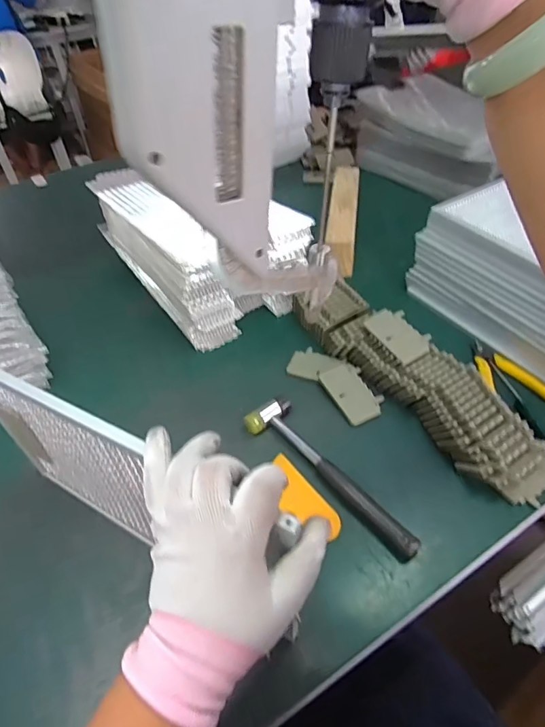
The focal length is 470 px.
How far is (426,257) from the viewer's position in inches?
27.44

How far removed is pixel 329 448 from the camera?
554 millimetres

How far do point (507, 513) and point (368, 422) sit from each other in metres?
0.176

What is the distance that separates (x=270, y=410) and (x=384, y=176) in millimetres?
722

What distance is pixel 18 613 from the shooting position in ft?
1.781

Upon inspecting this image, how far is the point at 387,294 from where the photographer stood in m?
0.752

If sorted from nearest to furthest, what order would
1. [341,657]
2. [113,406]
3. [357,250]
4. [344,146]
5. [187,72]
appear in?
[187,72] → [341,657] → [113,406] → [357,250] → [344,146]

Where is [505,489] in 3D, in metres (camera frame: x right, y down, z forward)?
(0.242, 0.131, 0.488)

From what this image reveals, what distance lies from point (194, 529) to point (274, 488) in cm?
5.3

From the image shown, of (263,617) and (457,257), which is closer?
(263,617)

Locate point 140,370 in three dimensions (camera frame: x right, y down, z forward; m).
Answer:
(-0.185, 0.010, 0.658)

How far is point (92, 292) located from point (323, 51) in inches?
27.87

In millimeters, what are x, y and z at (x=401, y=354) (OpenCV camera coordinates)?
(160, -11, 584)

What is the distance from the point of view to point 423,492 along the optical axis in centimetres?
50.9

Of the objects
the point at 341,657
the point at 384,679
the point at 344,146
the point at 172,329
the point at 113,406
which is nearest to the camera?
the point at 341,657

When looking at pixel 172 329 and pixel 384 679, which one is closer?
pixel 384 679

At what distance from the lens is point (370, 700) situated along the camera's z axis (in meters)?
0.460

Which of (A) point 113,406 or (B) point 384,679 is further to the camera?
(A) point 113,406

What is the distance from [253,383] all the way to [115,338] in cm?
24.9

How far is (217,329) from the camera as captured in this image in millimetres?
672

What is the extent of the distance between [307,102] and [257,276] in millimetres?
941

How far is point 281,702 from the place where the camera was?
401 mm

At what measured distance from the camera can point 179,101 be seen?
17.7 cm
